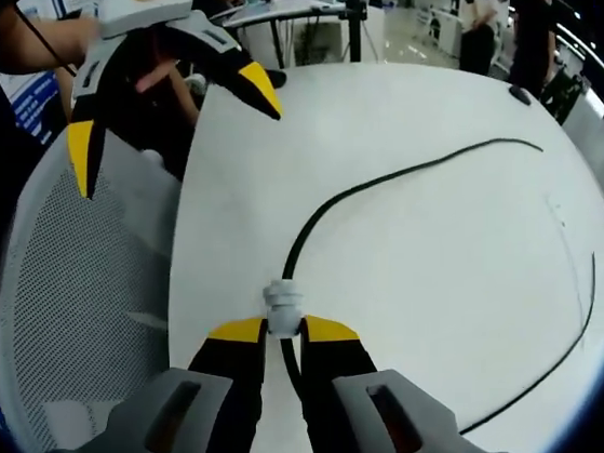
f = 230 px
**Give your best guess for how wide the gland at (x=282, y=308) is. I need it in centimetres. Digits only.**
2

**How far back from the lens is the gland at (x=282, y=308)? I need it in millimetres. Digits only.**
110

